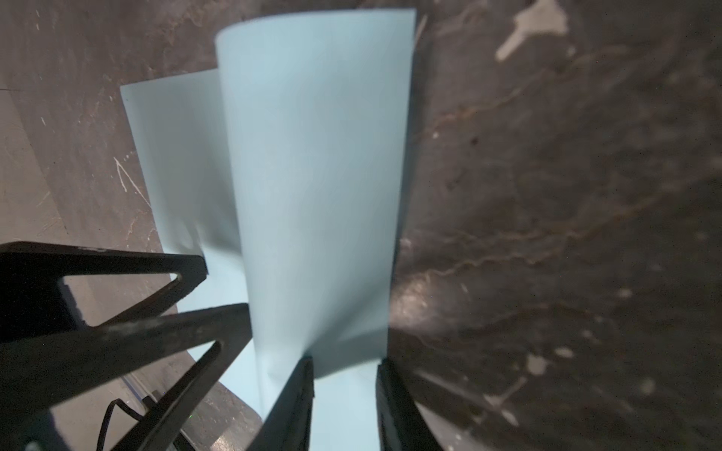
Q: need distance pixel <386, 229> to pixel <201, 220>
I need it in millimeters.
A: 112
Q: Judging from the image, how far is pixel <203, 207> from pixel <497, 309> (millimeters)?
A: 137
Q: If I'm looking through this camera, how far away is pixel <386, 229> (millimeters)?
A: 77
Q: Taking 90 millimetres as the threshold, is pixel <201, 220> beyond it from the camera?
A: yes
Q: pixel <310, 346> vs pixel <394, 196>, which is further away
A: pixel <310, 346>
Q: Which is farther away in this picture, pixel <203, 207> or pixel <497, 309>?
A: pixel <203, 207>
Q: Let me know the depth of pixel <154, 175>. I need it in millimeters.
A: 158
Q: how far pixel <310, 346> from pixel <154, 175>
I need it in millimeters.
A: 142
